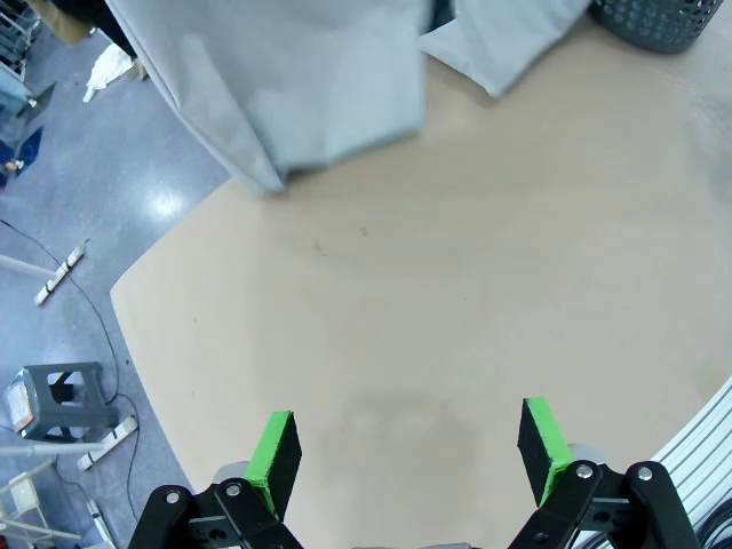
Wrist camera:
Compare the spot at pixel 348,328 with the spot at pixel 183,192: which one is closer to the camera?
spot at pixel 348,328
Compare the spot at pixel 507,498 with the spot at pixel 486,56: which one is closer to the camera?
spot at pixel 507,498
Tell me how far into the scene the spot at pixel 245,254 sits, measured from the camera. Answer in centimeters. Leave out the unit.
50.2
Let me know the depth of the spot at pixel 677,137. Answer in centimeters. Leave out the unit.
39.1
